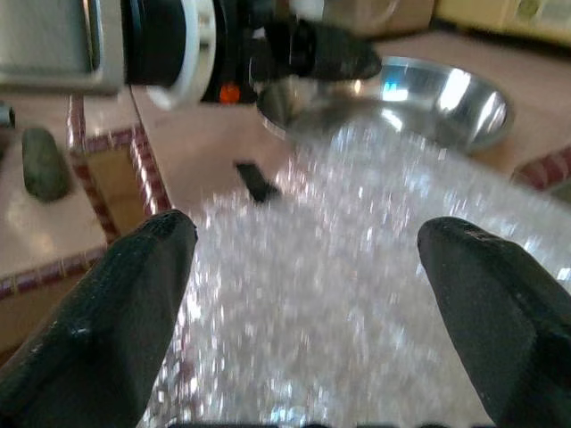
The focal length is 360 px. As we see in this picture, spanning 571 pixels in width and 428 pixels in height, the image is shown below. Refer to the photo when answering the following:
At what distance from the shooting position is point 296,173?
0.187 metres

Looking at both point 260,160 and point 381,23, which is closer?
point 260,160

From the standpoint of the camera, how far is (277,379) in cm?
10.8

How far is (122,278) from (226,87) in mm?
129

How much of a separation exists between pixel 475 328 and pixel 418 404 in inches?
1.33

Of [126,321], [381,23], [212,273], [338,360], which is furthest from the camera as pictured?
[381,23]

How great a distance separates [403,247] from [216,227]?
0.279ft

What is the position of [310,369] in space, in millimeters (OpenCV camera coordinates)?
(7, 48, 107)

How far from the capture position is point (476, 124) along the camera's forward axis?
24.2 centimetres

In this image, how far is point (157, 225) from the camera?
85 millimetres

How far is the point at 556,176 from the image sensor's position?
0.729 feet

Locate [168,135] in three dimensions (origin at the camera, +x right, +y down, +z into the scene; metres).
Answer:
(-0.093, -0.058, 0.282)

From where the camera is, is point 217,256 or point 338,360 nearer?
point 338,360

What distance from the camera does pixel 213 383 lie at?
112 mm

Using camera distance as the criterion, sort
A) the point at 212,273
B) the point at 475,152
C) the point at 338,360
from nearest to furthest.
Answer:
the point at 338,360 < the point at 212,273 < the point at 475,152

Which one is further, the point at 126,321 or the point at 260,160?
the point at 260,160

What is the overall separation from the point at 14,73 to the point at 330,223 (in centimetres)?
12.3

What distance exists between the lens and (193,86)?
0.161 metres

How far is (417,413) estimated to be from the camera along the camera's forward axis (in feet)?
0.307

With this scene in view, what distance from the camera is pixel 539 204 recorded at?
126 mm

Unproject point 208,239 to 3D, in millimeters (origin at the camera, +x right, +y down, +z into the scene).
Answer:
(-34, 13, 159)

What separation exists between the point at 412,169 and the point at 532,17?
12.46 inches

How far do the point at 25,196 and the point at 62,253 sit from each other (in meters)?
0.121
